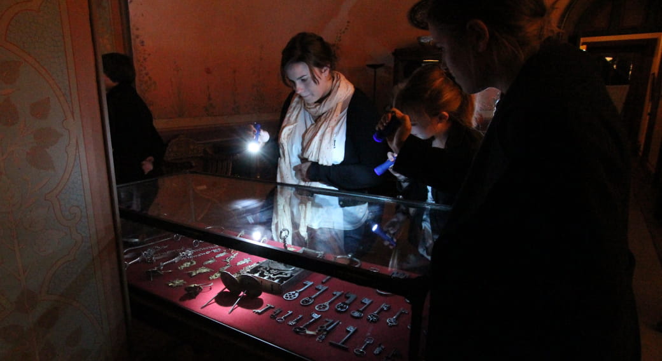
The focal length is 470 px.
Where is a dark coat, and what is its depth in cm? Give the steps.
Location: (542, 229)
Edges: (517, 358), (570, 46)
Apparent size = sqrt((570 - 517)**2 + (358 - 46)**2) = 316 px
Actual size ~ 74.7 cm
Depth = focal length * actual size / apparent size = 470 * 74.7 / 316 = 111.1 cm
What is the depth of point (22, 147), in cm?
156.9
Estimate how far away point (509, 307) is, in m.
1.144
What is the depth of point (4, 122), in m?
1.520
